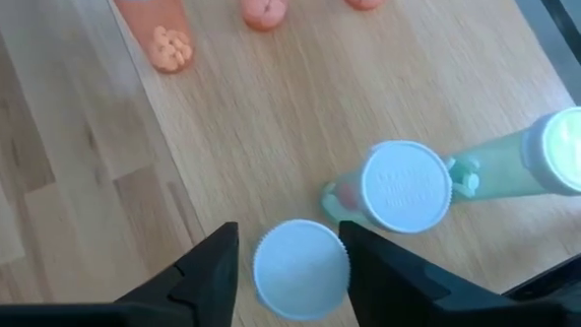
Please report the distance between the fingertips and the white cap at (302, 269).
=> 2.3 centimeters
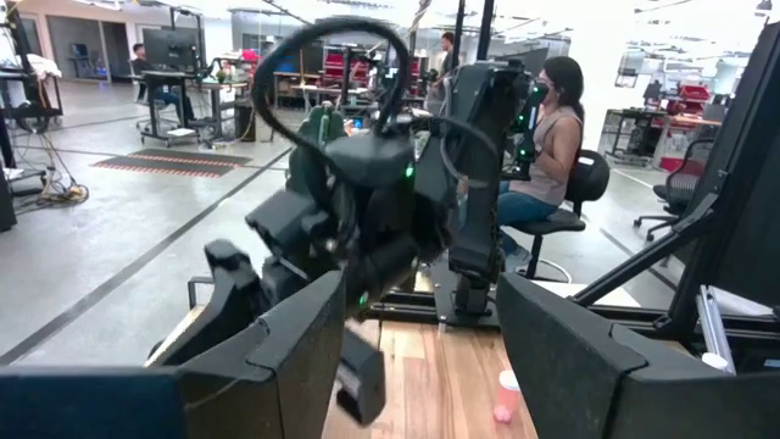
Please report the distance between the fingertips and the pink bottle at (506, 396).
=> 44.2 centimeters
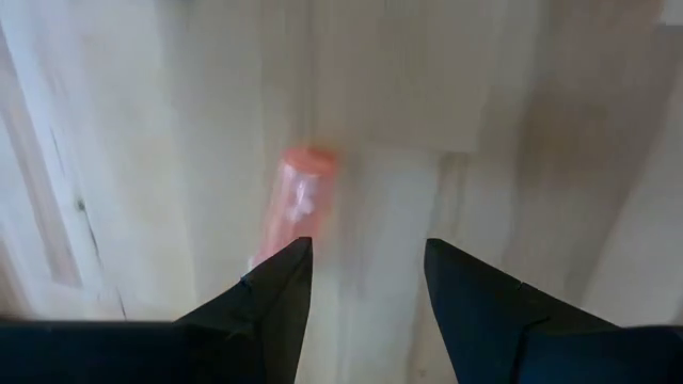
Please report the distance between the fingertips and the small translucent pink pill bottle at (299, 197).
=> 5.3 centimeters
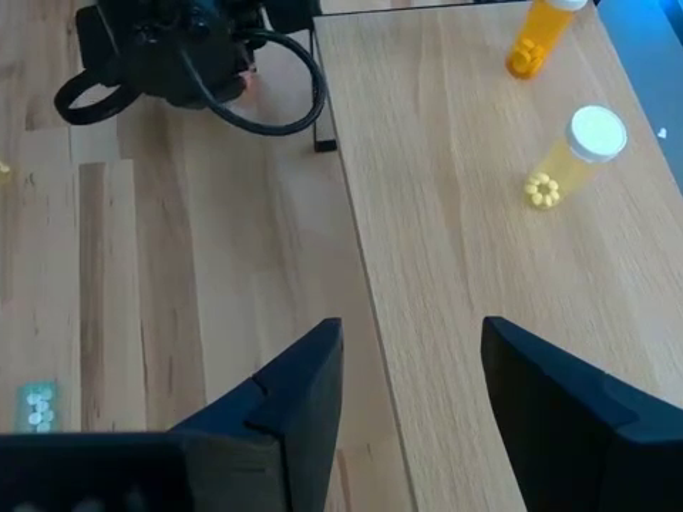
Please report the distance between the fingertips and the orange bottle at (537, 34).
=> 23.0 centimeters
